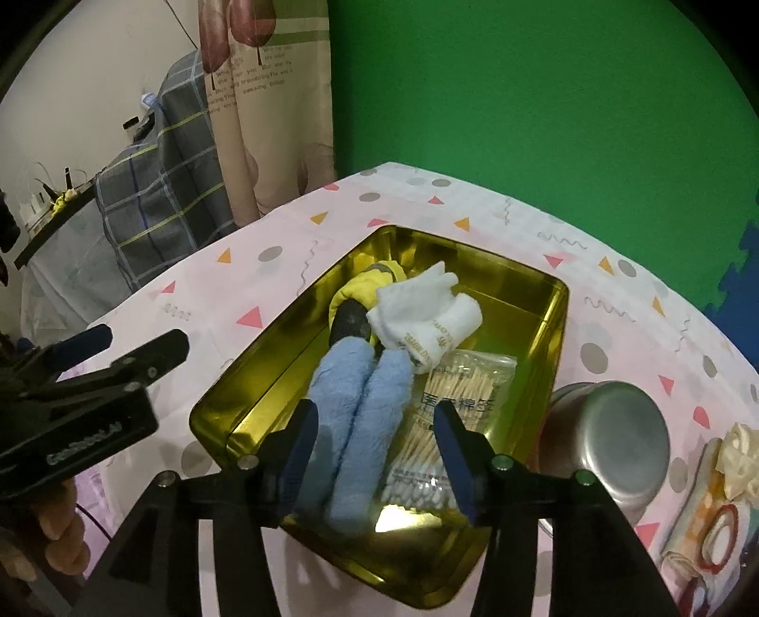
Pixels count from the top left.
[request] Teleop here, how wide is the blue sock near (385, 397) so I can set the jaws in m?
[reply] That'd be about 0.020 meters.
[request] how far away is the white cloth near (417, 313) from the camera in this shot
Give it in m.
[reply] 0.193 meters or so.
